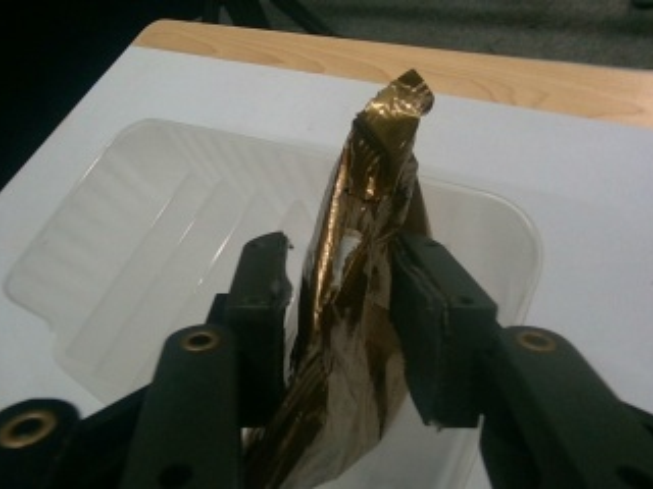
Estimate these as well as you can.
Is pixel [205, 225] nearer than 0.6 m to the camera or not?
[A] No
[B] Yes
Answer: B
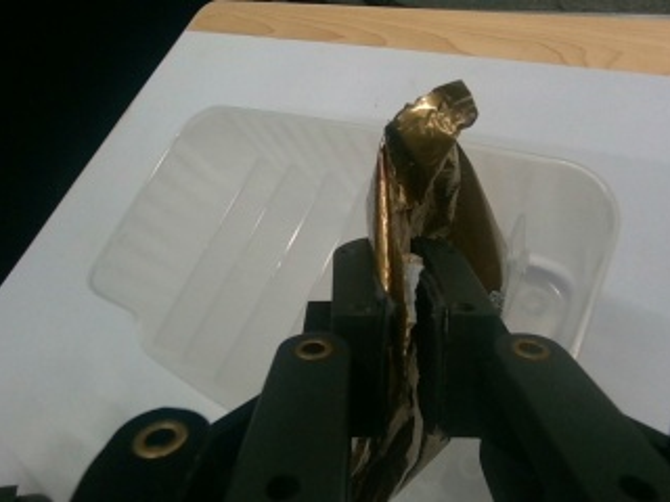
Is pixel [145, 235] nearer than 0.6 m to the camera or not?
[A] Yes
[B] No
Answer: A
